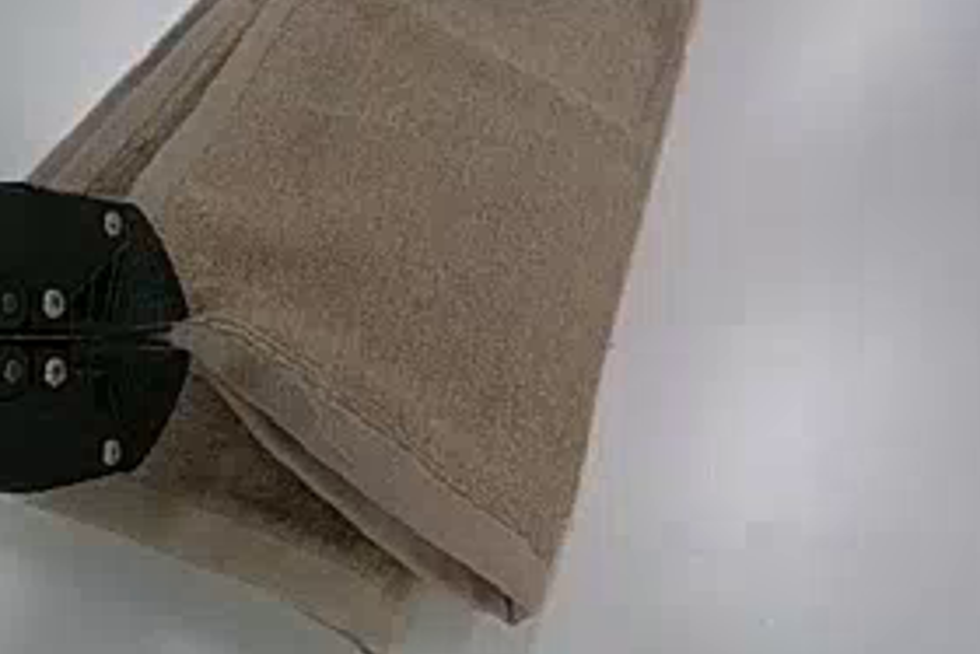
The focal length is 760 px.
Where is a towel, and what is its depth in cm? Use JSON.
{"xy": [376, 138], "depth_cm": 25.9}
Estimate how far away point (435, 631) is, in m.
0.230
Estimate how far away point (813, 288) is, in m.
0.351
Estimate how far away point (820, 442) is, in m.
0.316
